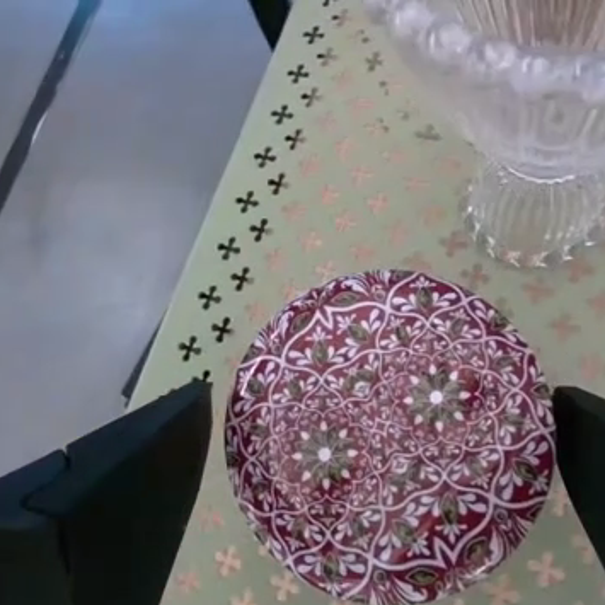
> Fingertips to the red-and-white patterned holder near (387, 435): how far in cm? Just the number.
1.4
